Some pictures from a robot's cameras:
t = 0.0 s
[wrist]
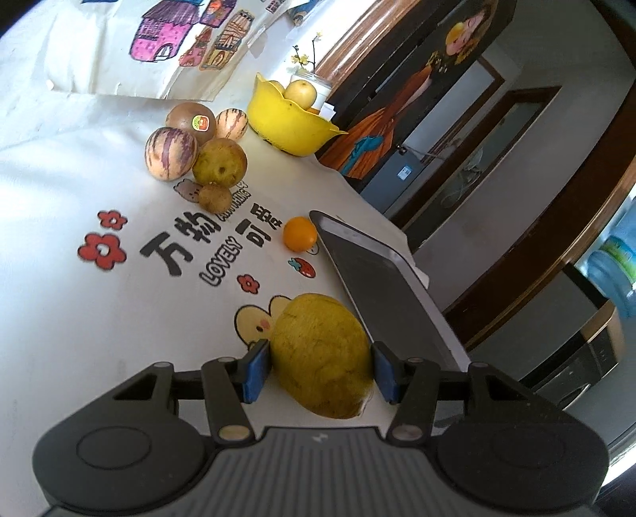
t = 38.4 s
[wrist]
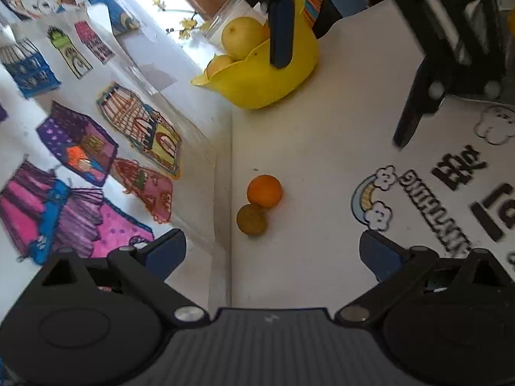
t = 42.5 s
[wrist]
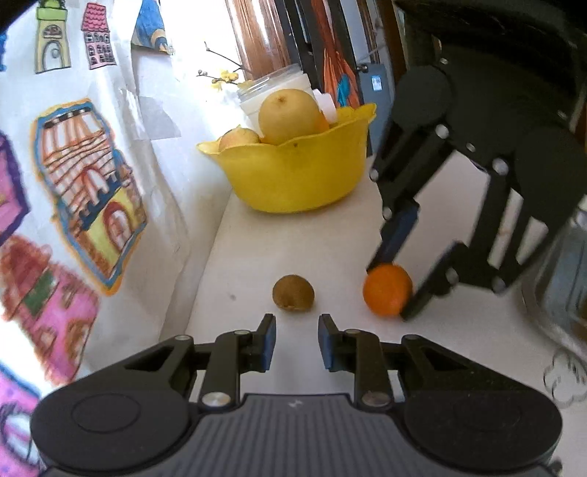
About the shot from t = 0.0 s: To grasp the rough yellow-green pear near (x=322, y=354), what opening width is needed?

4.9 cm.

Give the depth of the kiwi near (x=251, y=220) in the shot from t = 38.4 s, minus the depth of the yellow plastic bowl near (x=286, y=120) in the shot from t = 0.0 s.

-21.8 cm.

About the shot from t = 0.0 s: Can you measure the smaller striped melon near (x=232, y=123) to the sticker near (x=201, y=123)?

8.6 cm.

